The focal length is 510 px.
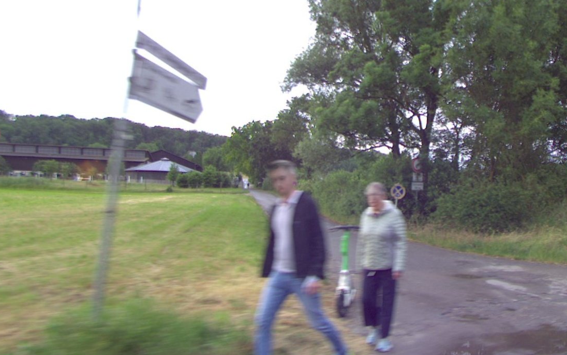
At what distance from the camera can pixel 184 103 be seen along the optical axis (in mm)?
5547

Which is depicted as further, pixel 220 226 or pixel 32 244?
pixel 220 226

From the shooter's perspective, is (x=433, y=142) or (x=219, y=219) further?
(x=219, y=219)

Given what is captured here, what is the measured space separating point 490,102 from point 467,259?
7911 millimetres

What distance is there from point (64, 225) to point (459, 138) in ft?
54.9

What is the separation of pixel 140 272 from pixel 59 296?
2093 mm

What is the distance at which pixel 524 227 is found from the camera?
50.0ft

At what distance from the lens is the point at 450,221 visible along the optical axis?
16559 millimetres

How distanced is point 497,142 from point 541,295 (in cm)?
968

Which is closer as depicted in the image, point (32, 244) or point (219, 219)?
point (32, 244)

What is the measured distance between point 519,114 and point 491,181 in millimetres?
2630

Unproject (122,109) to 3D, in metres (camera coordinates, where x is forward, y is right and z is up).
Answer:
(4.77, -1.38, 0.57)

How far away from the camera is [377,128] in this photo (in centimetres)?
2246

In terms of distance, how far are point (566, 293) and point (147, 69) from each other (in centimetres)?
729

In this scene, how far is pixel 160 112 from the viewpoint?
5.13 metres

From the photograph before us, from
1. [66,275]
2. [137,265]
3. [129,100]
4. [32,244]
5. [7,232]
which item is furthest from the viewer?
[7,232]

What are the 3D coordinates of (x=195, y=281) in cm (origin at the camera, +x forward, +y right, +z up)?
(861, -142, -165)

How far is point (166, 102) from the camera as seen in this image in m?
5.30

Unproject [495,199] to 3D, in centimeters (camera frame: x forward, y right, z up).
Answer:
(1538, 665, -63)

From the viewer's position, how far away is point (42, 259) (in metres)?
10.5

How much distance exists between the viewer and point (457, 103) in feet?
55.7

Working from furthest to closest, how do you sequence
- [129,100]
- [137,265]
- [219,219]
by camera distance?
[219,219] > [137,265] > [129,100]

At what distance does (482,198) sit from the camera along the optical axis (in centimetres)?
1545
